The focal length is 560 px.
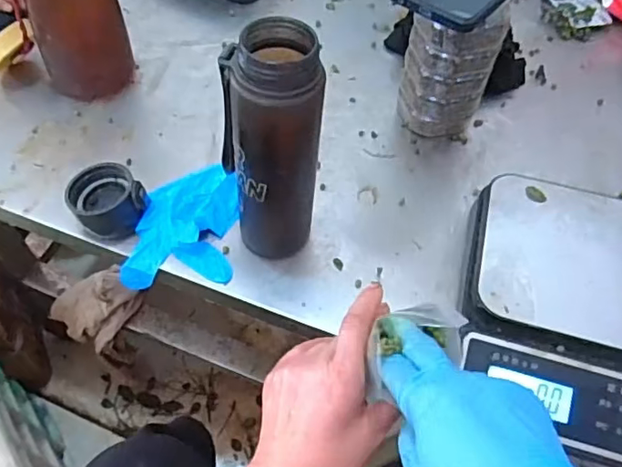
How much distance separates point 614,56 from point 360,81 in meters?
0.324

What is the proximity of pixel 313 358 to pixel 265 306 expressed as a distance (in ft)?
0.345

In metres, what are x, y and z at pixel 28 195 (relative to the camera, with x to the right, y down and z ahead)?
(-0.265, -0.036, 0.517)

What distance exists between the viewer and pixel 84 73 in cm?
57.2

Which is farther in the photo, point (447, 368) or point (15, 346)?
point (15, 346)

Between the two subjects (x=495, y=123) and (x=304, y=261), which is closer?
(x=304, y=261)

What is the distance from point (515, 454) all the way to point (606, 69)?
559 mm

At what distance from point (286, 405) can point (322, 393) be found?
0.029m

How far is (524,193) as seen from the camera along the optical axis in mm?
480

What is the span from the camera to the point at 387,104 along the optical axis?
60.6 cm

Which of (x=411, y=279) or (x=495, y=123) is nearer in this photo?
(x=411, y=279)

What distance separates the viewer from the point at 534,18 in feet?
2.332

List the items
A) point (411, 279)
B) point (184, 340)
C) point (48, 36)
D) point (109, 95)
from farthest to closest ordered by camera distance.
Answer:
point (184, 340), point (109, 95), point (48, 36), point (411, 279)

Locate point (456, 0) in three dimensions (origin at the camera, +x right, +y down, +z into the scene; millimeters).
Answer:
(113, -181, 436)

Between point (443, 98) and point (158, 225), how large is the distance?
29.7 cm

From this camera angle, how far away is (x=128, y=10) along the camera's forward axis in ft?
2.263

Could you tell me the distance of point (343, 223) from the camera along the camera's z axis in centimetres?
51.7

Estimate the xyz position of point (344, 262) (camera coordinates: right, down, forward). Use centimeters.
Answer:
(3.0, 2.5, 49.3)

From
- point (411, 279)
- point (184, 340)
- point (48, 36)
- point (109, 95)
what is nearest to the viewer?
point (411, 279)

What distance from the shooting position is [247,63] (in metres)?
0.345

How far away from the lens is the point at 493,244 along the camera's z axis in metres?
0.447

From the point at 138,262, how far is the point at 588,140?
1.561 feet

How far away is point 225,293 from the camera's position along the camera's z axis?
0.470m
